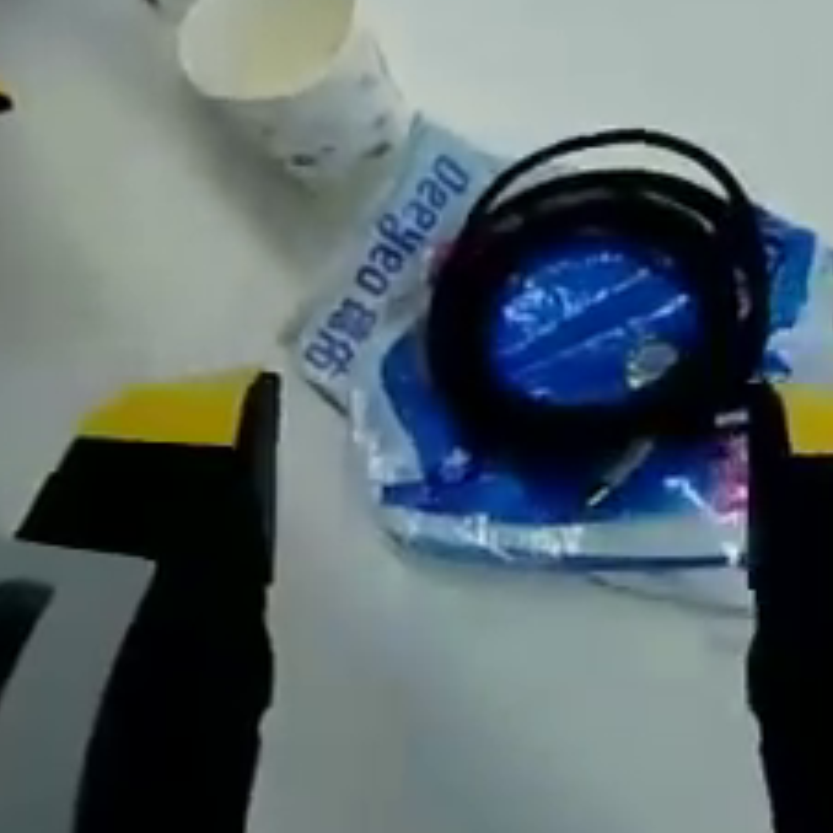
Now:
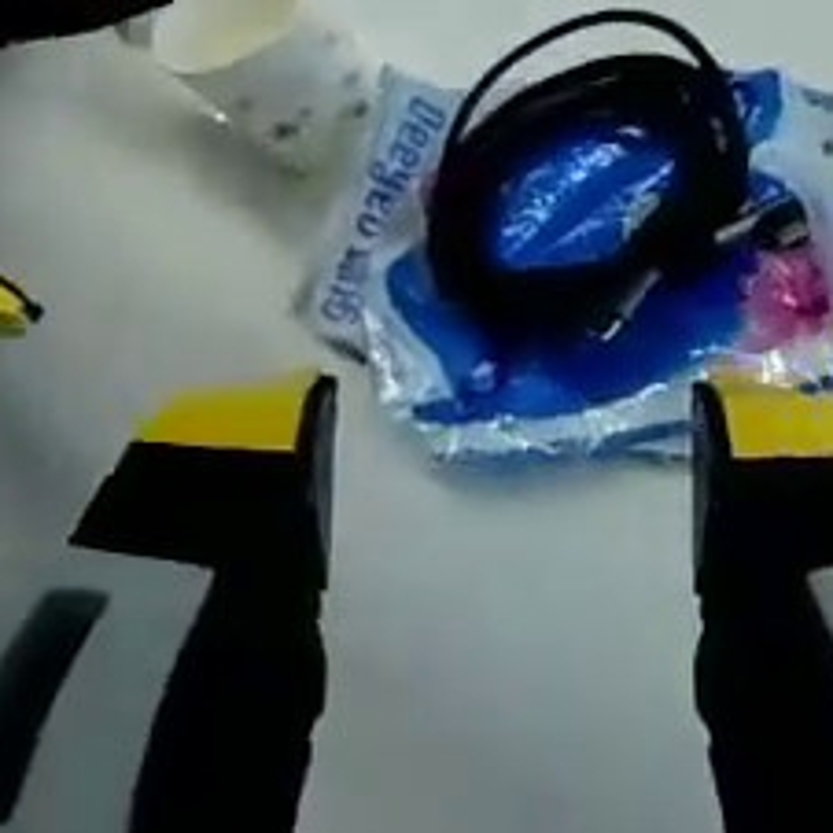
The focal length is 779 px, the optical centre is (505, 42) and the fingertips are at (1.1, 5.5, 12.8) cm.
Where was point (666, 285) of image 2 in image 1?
[659, 454]
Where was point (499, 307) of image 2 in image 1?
[487, 416]
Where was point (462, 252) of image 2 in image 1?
[461, 341]
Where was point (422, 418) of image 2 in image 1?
[389, 498]
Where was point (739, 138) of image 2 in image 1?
[761, 305]
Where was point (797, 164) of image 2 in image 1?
[809, 330]
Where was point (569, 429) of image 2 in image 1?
[526, 540]
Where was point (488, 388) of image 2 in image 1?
[456, 479]
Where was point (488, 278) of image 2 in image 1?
[485, 385]
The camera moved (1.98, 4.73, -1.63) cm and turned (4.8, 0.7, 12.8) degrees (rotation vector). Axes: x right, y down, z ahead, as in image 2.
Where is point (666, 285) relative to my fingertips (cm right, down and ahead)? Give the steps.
Same point in image 1: (659, 454)
Lens distortion: too large to triangulate
Depth: about 18.5 cm
Right of the camera: about 4.0 cm
Down from the camera: about 6.1 cm
From the fingertips = (right, down, depth) - fingertips = (4.0, 6.1, 18.5) - (1.1, 5.5, 12.8) = (2.9, 0.6, 5.7) cm
Between the fingers? no
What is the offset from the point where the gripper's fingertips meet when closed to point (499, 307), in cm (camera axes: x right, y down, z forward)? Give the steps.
Same point in image 1: (487, 416)
Lens distortion: too large to triangulate
Depth: about 20.6 cm
Right of the camera: about -0.2 cm
Down from the camera: about 7.3 cm
From the fingertips = (right, down, depth) - fingertips = (-0.2, 7.3, 20.6) - (1.1, 5.5, 12.8) = (-1.3, 1.8, 7.8) cm
Between the fingers? no
